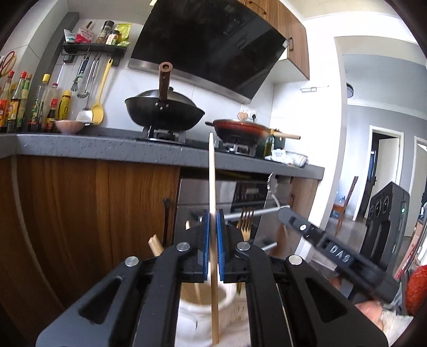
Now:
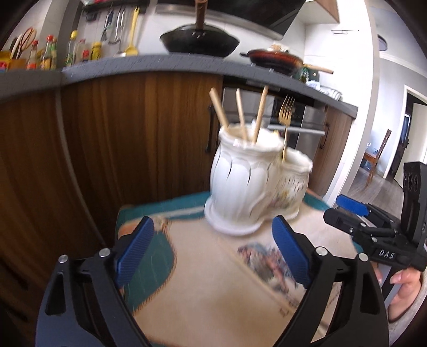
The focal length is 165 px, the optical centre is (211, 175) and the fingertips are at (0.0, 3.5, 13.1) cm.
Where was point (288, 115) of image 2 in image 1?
[245, 227]
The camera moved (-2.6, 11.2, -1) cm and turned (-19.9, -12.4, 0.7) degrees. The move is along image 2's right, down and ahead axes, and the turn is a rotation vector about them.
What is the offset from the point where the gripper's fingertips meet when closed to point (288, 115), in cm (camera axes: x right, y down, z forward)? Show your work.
Same point in image 1: (245, 227)
Lens distortion: too large to triangulate
Depth ≈ 28.5 cm
Right of the camera ≈ 15.2 cm
Down from the camera ≈ -11.8 cm
From the fingertips = (right, down, depth) - fingertips = (15.2, -11.8, 28.5) - (0.0, 3.5, 13.1) = (15.2, -15.3, 15.4) cm
Between the fingers? no
